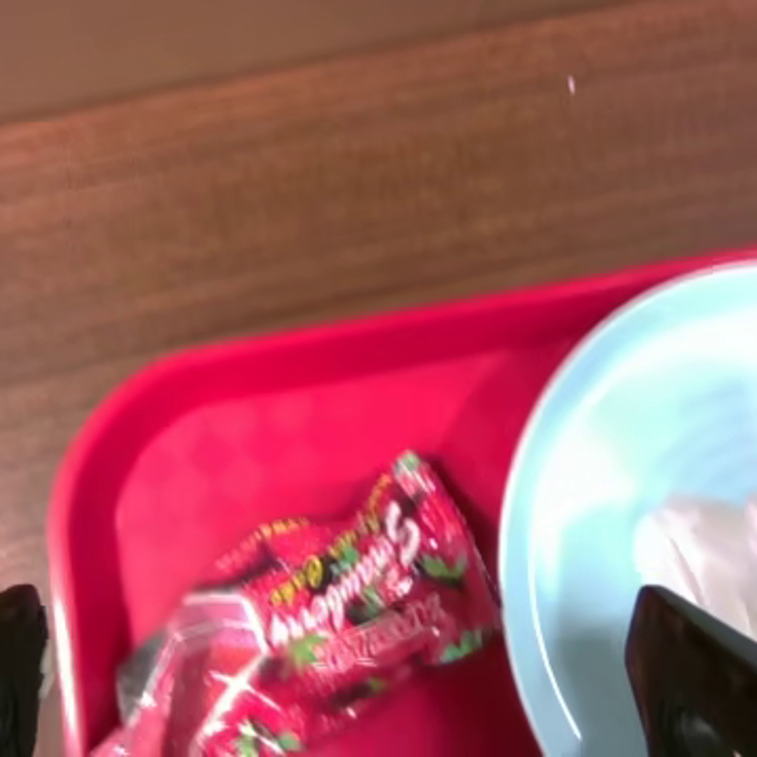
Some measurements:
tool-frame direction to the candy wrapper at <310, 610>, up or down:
Down.
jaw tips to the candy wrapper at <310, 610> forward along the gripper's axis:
64 mm.
